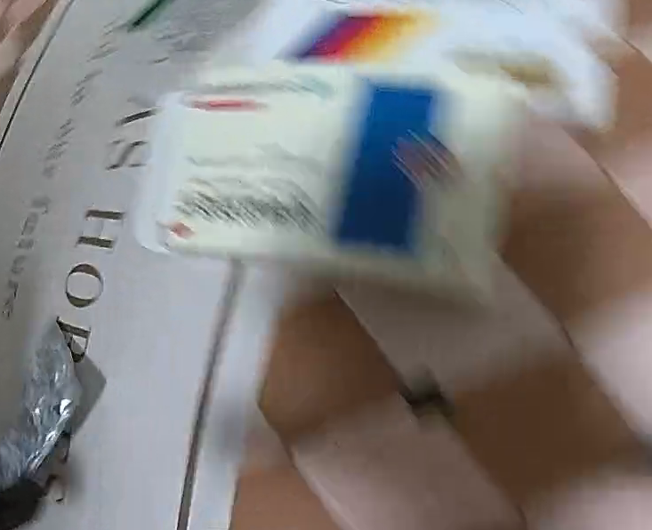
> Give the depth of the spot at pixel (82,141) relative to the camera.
29.4 cm
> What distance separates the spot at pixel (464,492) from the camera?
17.7 cm
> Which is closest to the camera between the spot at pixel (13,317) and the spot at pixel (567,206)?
the spot at pixel (567,206)
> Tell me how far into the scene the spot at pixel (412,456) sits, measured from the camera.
18.6 cm
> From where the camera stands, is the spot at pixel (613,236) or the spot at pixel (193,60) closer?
the spot at pixel (613,236)
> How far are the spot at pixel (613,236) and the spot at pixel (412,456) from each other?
11.0 cm
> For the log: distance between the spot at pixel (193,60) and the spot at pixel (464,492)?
24.7 cm
